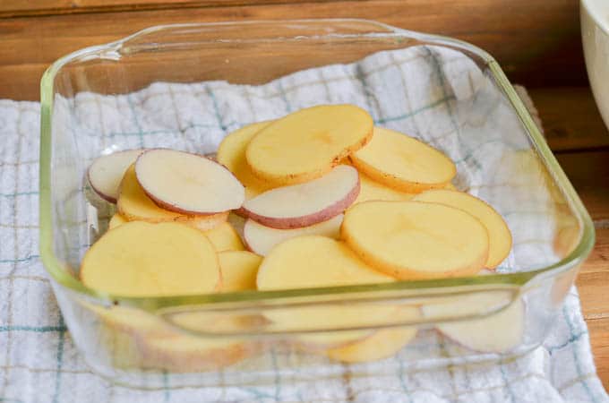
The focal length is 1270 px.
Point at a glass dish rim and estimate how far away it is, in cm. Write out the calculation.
Pixel: (317, 291)
Edge pixels: (39, 184), (572, 188)
Size in pixels = √((572 − 39)² + (188 − 184)²) = 533 px
Physical size ≈ 20.4 cm
Depth = focal length × physical size / size in pixels = 1270 × 20.4 / 533 = 48.6 cm
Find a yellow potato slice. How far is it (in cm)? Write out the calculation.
Pixel: (416, 239)
Edge pixels: (341, 228), (486, 250)
Size in pixels = √((486 − 341)² + (250 − 228)²) = 147 px
Physical size ≈ 5.9 cm
Depth = focal length × physical size / size in pixels = 1270 × 5.9 / 147 = 51.0 cm
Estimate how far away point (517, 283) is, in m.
0.469
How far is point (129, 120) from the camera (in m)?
0.630
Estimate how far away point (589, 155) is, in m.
0.660
